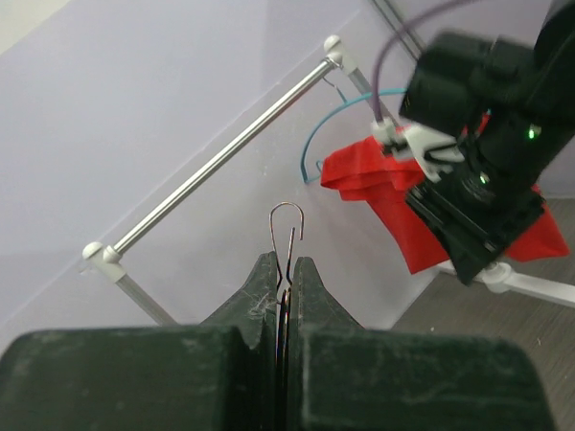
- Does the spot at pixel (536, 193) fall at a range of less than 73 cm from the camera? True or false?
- True.
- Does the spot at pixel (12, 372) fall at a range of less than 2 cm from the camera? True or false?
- False.
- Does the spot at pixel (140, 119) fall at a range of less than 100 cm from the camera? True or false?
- True.
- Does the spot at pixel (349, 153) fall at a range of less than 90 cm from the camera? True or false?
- True.
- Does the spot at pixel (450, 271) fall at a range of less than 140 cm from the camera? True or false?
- True.
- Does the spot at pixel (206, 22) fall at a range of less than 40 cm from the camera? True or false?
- False.
